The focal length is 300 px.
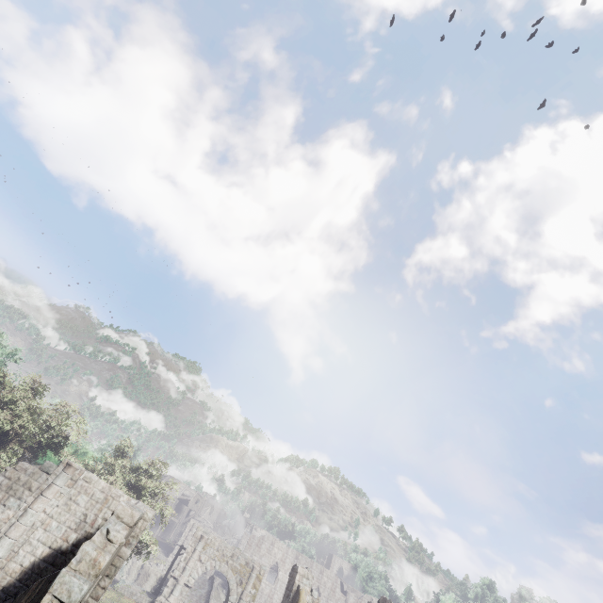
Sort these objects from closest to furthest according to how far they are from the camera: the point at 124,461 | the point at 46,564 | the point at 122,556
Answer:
the point at 122,556, the point at 46,564, the point at 124,461

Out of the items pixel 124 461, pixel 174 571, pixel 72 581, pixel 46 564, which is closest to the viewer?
pixel 72 581

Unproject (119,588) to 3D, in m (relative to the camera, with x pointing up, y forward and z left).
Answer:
(-24.62, 25.88, 15.65)

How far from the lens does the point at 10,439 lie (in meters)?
20.1

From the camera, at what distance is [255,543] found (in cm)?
5447

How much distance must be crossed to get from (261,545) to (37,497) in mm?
51739

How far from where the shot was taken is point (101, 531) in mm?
8570

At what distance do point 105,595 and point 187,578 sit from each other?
6.74 metres

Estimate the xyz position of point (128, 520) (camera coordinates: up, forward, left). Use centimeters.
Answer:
(-692, 952, 546)

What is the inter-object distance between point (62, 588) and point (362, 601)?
67.7m

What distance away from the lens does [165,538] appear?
195ft

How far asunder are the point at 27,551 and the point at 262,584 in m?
51.7

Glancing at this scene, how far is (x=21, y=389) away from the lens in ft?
72.1

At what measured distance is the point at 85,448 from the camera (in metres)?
27.4

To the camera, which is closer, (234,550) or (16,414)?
(16,414)

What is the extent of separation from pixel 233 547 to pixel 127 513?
2578 cm

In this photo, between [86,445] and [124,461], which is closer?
[124,461]

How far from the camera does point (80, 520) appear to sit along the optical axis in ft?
53.2

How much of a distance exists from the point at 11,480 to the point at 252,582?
22740 millimetres

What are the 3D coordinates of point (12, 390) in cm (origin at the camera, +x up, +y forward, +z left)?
(-585, 1980, 1896)

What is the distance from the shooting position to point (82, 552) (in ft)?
24.8

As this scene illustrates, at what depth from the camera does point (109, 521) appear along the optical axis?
29.9ft

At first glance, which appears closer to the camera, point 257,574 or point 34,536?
point 34,536
